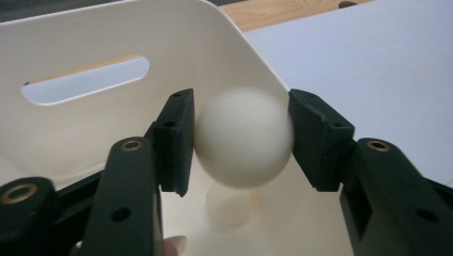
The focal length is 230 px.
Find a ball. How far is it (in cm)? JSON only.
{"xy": [244, 138], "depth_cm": 9.4}
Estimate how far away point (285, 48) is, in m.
0.344
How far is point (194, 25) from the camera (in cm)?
15.2
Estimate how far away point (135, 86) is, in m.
0.182
